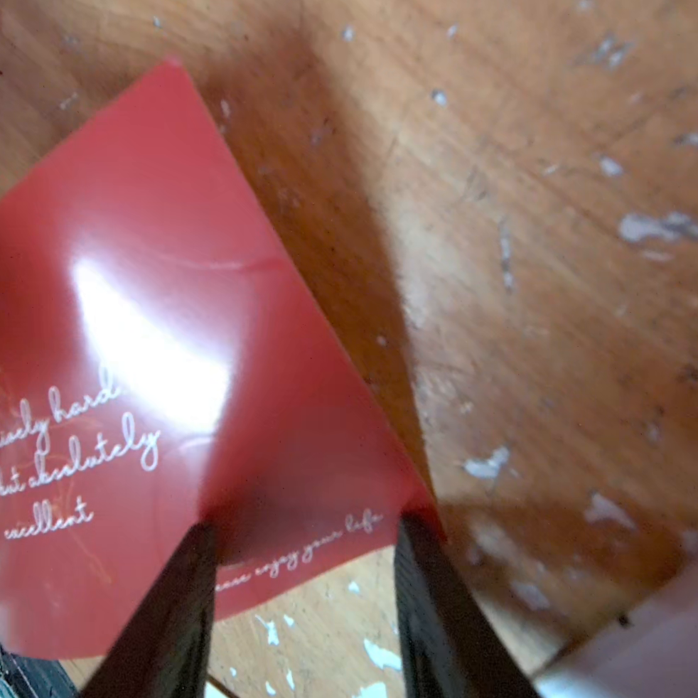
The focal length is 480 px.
### Are the gripper and the red card located at (169, 401) aligned to within 1 inch?
nope

### How far must the jaws travel forward to reach the level of the red card located at (169, 401), in inches?
0.6 inches

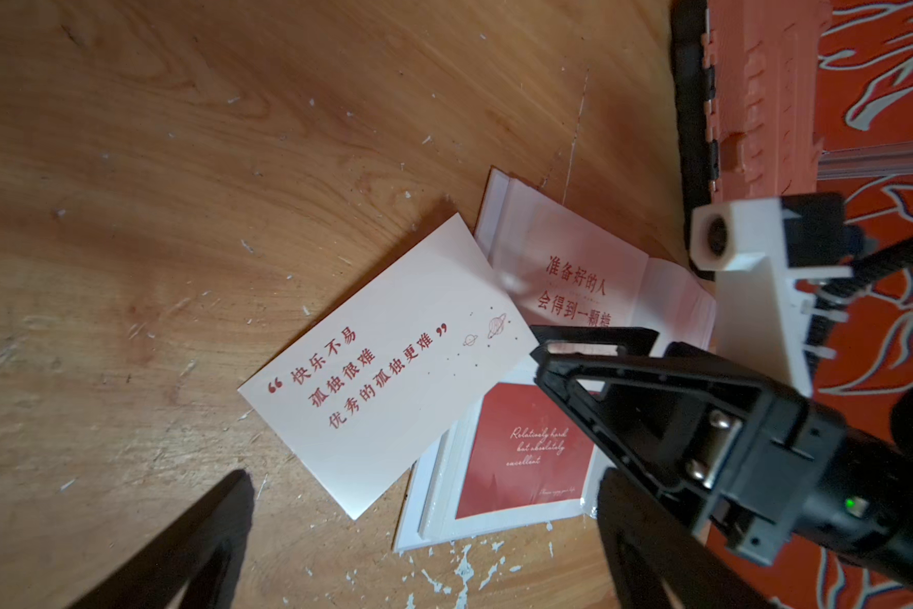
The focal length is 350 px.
### Are the gripper and the white card located at (355, 411) aligned to within 2 inches?
nope

### How far must the jaws travel forward to reach the level of the white card located at (355, 411), in inches?
3.3 inches

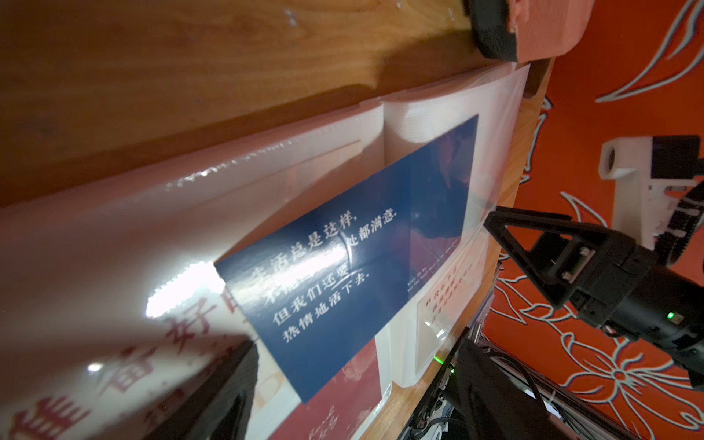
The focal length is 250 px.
### Are the gripper and the navy blue card located at (326, 278) aligned to within 0.4 inches?
nope

### How far must the jaws travel forward to reach the level of the navy blue card located at (326, 278), in inches?
0.8 inches

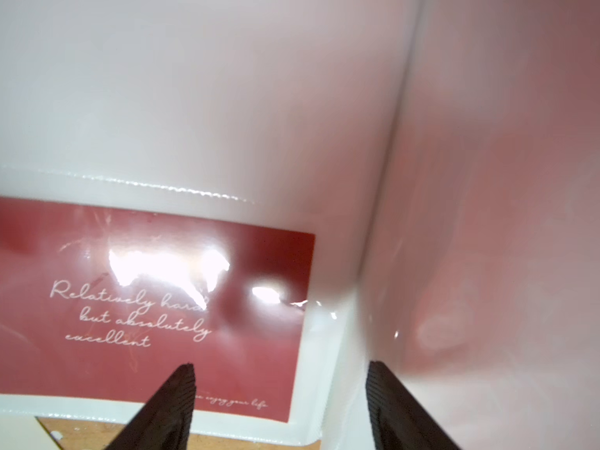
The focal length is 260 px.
### How far must the jaws travel forward to reach the level of the red card located at (101, 296), in inches?
1.0 inches

